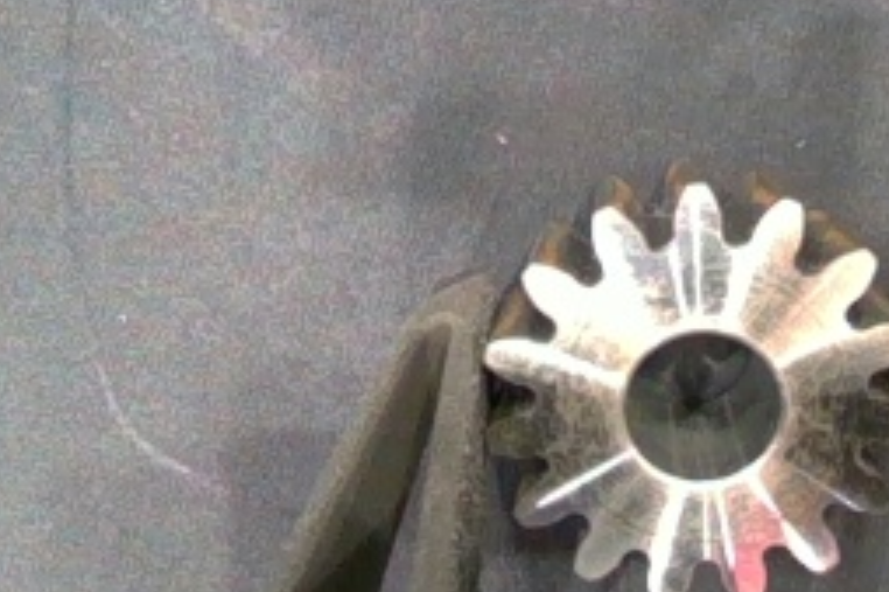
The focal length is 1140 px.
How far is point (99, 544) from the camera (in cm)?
14.1
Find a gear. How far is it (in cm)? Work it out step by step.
Position in the image: (701, 422)
Edge pixels: (703, 183), (703, 565)
Size in the image = 565 - 183 = 382 px
True size ≈ 3.7 cm
Distance = focal length × true size / size in the image = 1140 × 3.7 / 382 = 11.0 cm
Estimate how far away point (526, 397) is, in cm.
10.9
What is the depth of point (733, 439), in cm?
10.9
